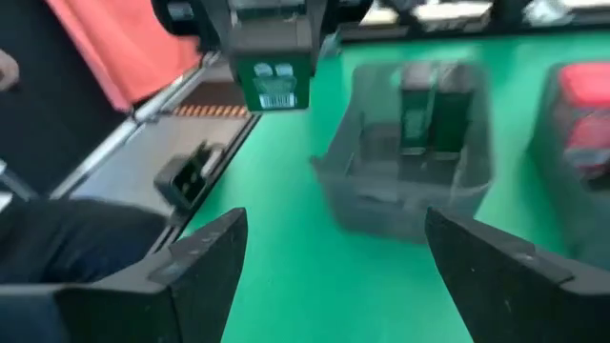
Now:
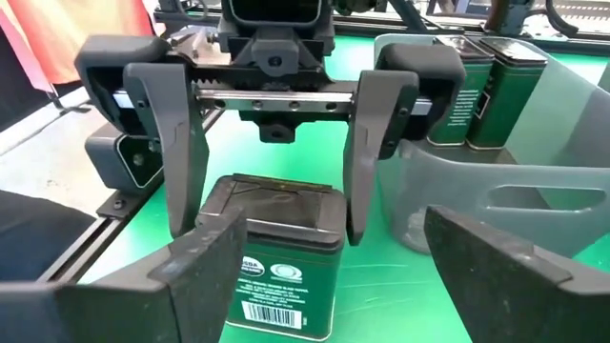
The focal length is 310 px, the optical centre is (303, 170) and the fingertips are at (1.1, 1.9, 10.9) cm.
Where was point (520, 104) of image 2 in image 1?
[460, 120]
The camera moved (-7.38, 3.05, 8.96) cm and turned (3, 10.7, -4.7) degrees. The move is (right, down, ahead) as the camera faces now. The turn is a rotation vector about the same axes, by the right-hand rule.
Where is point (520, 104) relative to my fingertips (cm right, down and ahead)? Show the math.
Match in image 1: (460, 120)
Lens distortion: small
Corrected for the turn = (460, 120) rotated by (-3, -10.7, 4.7) degrees = (395, 149)
Parallax in x = 395 − 520 = -125 px
Pixels from centre = 395 − 303 = 92 px
Depth = (focal length × move right − pixels from centre × move ahead) ÷ parallax = (310 × (-7.38) − 92 × 8.96) ÷ (-125) = (-2287.8 − 824.32) ÷ (-125) = -3112.12 ÷ (-125) = 24.9 cm
Right of the camera ≈ 17.7 cm
Down from the camera ≈ -5.4 cm
Offset = (right, down, depth) − fingertips = (17.7, -5.4, 24.9) − (1.1, 1.9, 10.9) = (16.6, -7.3, 14.0) cm
Would the fingertips close on that exact spot? no
